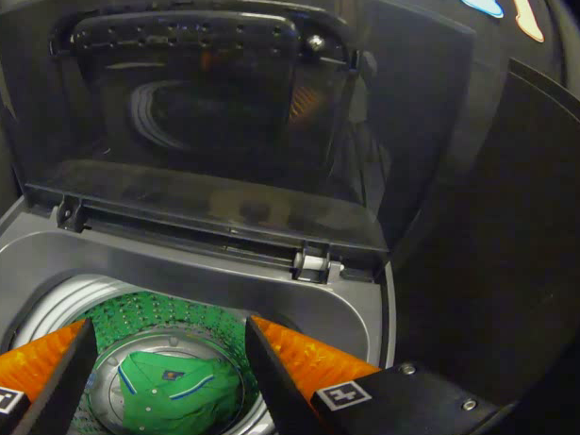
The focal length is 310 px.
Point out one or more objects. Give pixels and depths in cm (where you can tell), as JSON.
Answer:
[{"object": "washing machine", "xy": [168, 290]}, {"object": "green garment", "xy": [176, 401]}, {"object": "drum", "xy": [55, 308], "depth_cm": 20.5}, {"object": "lid", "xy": [224, 119], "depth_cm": 18.9}, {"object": "dark handle moulding", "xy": [187, 34], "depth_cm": 13.8}]

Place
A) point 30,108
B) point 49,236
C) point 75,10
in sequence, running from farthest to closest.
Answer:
point 49,236
point 30,108
point 75,10

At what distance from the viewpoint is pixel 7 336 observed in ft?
0.537

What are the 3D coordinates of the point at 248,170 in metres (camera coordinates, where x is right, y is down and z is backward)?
(-0.029, -0.039, -0.221)

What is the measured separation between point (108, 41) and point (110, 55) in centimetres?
1.1

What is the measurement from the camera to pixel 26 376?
6.3 centimetres

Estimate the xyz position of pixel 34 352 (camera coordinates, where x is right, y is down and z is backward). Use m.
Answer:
(-0.090, 0.065, -0.078)

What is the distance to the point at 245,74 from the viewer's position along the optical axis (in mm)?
164

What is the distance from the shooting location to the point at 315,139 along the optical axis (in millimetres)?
200

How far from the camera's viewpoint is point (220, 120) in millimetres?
190

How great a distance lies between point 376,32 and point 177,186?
196mm

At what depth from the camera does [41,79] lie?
151mm

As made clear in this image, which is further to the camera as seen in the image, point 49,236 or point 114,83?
point 49,236

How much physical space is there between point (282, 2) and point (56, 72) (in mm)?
166

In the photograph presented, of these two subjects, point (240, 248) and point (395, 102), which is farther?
point (240, 248)

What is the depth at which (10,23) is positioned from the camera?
0.349 feet

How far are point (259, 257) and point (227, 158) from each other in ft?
0.325

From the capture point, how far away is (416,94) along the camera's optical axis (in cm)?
17.1
